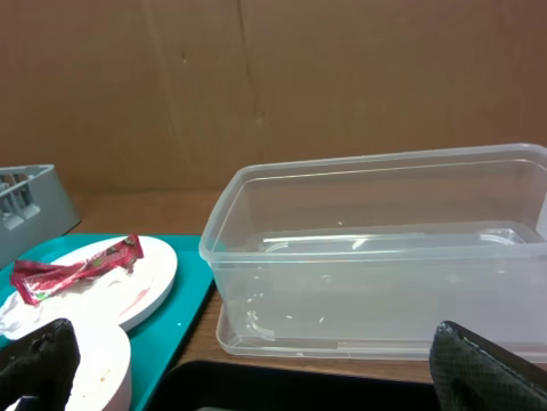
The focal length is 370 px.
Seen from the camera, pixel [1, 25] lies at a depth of 0.593 m.
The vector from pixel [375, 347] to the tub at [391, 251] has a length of 0.102 m.
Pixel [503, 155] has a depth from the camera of 0.387 m.
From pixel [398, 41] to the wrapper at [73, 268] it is 0.494 m.
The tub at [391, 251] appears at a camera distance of 0.253 m.
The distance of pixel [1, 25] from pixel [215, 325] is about 0.630 m.
